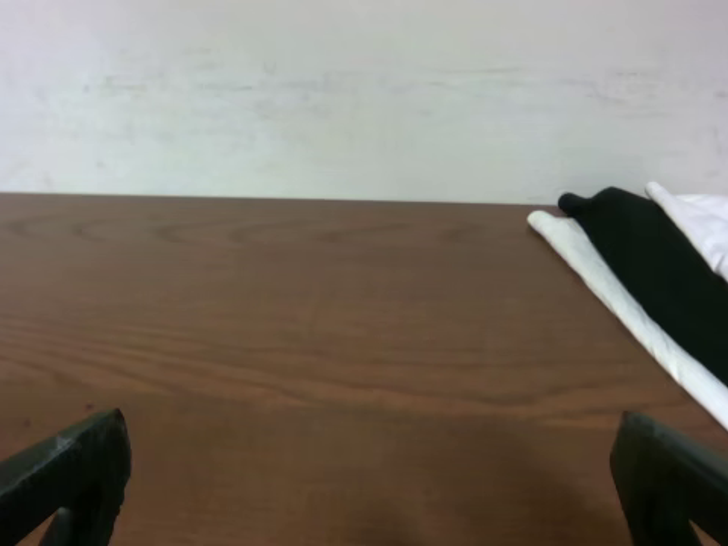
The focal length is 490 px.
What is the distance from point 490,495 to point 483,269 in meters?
0.24

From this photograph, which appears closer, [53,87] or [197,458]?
[197,458]

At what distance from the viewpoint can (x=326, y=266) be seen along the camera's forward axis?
486 mm

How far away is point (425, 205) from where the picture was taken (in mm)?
602

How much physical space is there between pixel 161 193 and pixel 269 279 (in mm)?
287

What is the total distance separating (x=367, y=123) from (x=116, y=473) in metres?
0.53

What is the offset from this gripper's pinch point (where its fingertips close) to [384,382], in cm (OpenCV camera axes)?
(1.4, 4.3, 25.1)

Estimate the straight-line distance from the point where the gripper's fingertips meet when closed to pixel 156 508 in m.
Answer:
0.23

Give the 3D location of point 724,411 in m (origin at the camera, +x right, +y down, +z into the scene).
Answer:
(0.226, 0.087, 0.303)

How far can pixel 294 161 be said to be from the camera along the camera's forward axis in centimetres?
60.8

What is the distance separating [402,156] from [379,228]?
9.7 centimetres

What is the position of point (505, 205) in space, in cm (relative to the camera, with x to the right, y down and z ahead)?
(17.2, -8.2, 59.4)

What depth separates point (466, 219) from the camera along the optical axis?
22.36 inches

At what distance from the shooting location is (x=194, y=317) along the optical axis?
42.1cm

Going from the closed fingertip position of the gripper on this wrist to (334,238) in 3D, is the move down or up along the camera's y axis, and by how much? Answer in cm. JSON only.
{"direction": "up", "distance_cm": 7.2}

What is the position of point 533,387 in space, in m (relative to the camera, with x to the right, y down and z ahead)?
(0.116, 0.078, 0.336)

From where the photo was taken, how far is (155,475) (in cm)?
28.6

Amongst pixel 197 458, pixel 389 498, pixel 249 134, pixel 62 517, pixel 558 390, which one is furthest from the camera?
pixel 249 134

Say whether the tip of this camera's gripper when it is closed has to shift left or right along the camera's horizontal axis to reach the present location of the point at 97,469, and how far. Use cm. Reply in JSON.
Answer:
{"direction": "left", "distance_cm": 4.6}

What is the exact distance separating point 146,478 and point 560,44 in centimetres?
52.7

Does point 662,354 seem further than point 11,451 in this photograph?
Yes

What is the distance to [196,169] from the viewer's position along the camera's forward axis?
634 mm

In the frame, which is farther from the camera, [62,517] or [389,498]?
[389,498]

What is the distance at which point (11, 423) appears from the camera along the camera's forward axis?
32.4cm

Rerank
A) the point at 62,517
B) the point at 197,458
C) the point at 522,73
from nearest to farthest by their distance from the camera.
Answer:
1. the point at 62,517
2. the point at 197,458
3. the point at 522,73

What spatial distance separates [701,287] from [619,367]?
0.12m

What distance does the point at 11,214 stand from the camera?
62.7cm
